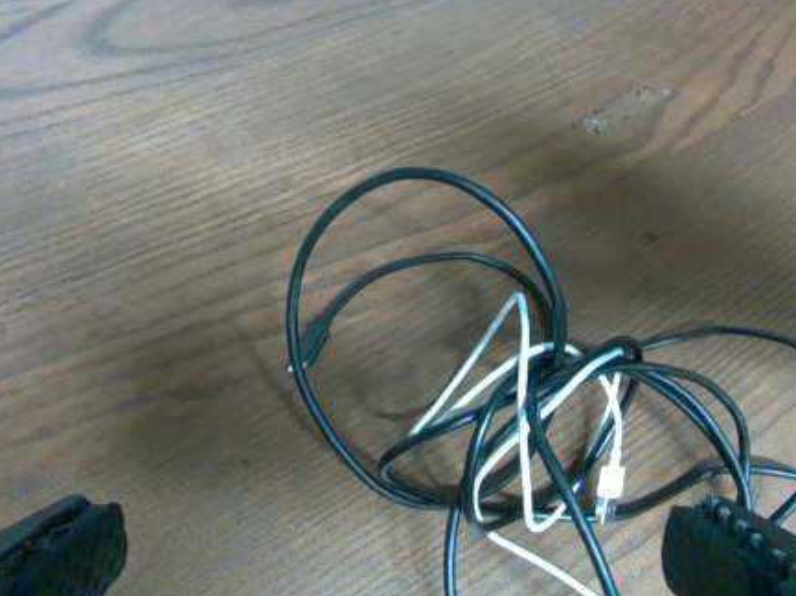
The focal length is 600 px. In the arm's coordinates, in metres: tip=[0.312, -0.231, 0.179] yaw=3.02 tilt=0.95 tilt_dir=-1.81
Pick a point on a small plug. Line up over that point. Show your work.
Small plug: pixel (609, 486)
Going straight down, the gripper lands at: (329, 594)
Gap right in the picture ≈ 0.135 m
Gap up in the picture ≈ 0.051 m
Picture right, in the arm's axes = (cos(yaw), sin(yaw)) = (cos(3.02), sin(3.02)) = (-0.993, 0.121)
Picture up, in the arm's axes = (-sin(yaw), cos(yaw)) = (-0.121, -0.993)
Move = gap right × picture right + gap up × picture up = 0.135 × (-0.993, 0.121) + 0.051 × (-0.121, -0.993) = (-0.140, -0.034) m
Target = tip + move = (0.312, -0.231) + (-0.140, -0.034) = (0.172, -0.265) m
Length of the move = √((-0.140)² + (-0.034)²) = 0.144 m
Lined up to begin with (within 0.02 m)? 0.144 ≥ 0.02, so no
